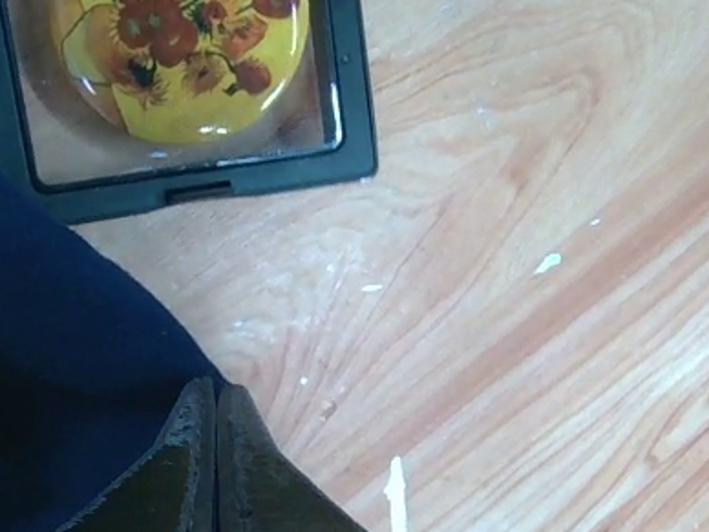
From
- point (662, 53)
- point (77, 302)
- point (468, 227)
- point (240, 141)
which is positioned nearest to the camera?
point (77, 302)

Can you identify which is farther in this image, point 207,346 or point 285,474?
point 207,346

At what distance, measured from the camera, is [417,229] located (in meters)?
0.18

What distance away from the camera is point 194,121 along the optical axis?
0.14 metres

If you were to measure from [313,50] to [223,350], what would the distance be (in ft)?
0.20

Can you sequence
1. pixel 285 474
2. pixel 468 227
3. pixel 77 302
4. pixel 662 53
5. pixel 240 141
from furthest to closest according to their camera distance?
1. pixel 662 53
2. pixel 468 227
3. pixel 240 141
4. pixel 77 302
5. pixel 285 474

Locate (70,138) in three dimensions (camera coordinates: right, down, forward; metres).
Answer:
(-0.052, -0.024, 0.140)

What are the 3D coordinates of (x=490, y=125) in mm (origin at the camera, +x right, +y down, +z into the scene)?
(29, -31, 184)

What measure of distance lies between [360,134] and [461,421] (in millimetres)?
71

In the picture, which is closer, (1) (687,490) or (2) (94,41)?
(2) (94,41)

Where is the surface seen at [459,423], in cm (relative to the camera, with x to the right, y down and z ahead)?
(2.3, 3.7, 18.7)

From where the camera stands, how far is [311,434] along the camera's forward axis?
6.70 inches

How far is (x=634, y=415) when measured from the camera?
212mm

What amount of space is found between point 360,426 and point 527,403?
0.145ft

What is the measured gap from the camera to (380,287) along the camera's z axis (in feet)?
0.57

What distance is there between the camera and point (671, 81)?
0.677 feet

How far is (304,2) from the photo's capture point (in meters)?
0.14

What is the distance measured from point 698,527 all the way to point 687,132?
10.5cm

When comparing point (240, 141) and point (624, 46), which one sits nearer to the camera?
point (240, 141)

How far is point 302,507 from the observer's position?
0.09 metres

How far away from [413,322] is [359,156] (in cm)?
4.0

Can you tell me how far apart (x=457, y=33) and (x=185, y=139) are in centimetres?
7.0

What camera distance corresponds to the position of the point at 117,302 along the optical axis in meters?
0.13
